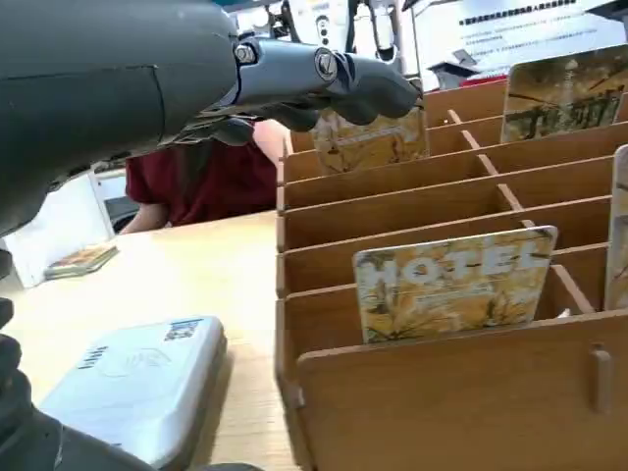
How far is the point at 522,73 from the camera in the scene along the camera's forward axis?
15.9cm

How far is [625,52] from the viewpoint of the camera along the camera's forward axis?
154mm

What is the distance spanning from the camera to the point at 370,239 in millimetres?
145

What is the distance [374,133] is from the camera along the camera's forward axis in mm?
171

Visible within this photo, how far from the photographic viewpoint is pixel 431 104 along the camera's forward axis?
0.688ft
